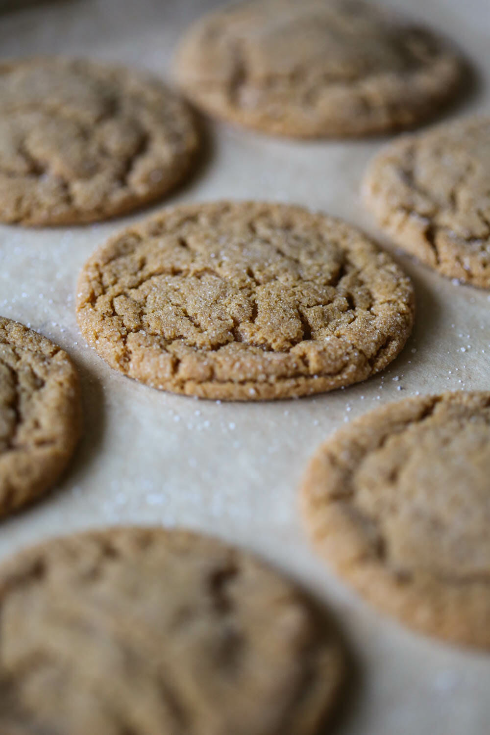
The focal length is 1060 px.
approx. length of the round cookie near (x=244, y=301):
3 in
